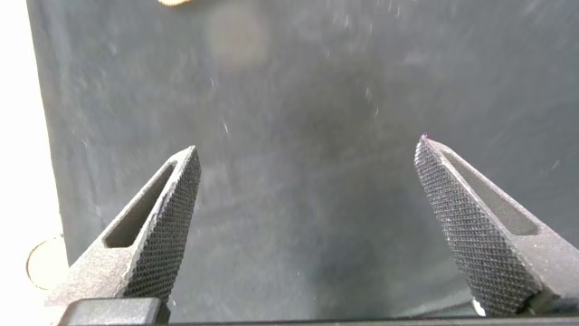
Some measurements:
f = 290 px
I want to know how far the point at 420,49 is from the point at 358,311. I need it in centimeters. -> 31
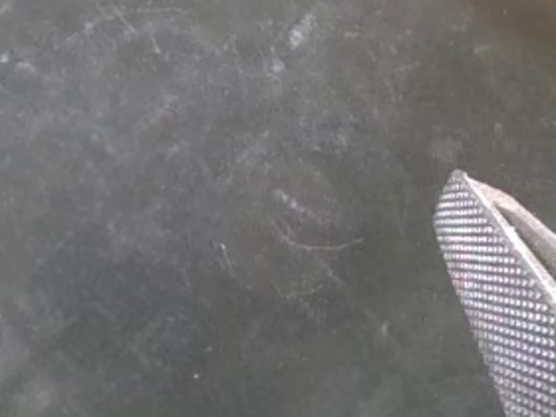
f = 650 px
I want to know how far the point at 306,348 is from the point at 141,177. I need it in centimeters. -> 10
